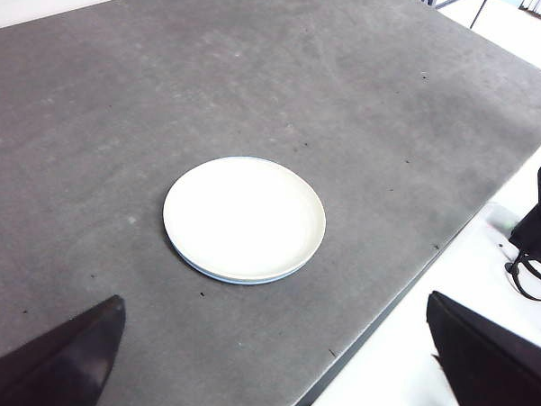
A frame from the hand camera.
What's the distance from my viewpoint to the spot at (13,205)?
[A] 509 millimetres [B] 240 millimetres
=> [A] 509 millimetres
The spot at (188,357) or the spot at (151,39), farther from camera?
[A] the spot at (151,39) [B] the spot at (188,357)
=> [A] the spot at (151,39)
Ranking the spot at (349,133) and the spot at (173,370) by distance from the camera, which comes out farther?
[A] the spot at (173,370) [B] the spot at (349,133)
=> [B] the spot at (349,133)
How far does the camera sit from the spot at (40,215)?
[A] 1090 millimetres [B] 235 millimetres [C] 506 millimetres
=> [C] 506 millimetres
